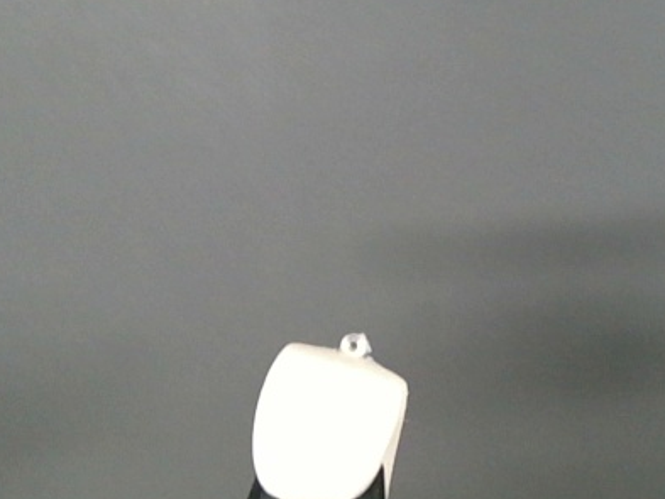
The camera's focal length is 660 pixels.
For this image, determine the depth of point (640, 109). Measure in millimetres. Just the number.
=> 361
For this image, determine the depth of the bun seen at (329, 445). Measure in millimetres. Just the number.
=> 141
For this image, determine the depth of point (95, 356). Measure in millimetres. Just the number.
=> 428
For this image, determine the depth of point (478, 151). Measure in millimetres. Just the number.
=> 375
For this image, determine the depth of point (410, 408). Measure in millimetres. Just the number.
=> 417
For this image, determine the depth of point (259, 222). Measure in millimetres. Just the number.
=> 397
